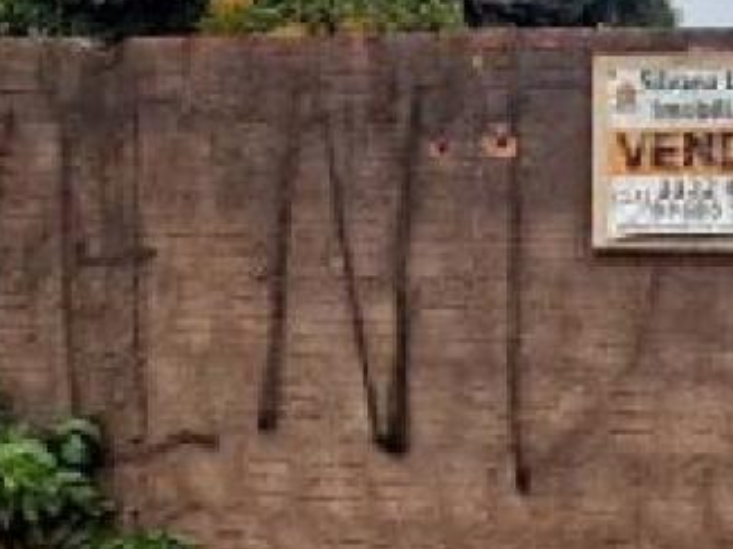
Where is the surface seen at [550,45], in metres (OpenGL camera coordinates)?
(0.44, 0.53, -3.34)

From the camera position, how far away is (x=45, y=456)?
11.5ft

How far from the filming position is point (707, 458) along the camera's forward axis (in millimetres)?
3233

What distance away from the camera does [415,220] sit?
137 inches

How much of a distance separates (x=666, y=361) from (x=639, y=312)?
131 millimetres

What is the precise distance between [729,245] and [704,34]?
0.47 m

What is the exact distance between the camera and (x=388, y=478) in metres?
3.54

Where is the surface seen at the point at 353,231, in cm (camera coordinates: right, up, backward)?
(-2, 10, -354)

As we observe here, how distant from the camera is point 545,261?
3368 mm

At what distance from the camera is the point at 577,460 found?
3.36m

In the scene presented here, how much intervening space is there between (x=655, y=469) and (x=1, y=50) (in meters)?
1.96

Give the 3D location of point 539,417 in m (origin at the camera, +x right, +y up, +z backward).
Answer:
(0.42, -0.35, -3.39)

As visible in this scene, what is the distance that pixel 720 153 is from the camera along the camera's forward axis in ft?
10.4

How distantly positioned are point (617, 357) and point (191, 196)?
3.76 ft

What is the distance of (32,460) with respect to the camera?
3.43 m

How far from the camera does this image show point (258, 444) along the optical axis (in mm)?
3661
